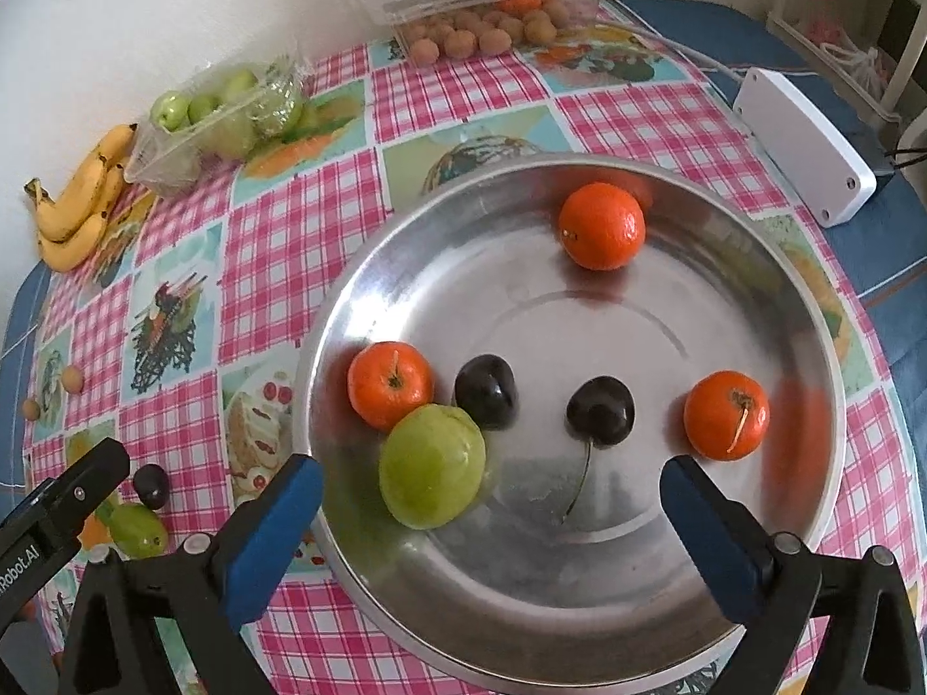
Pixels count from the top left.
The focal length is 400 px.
If you subtract the horizontal image position of the green fruit at (433, 455) from that of the green apple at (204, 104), measured from the left edge, is the result positive?

no

The green apple would end up on which side, left or right, if the picture were turned through 180°?

right

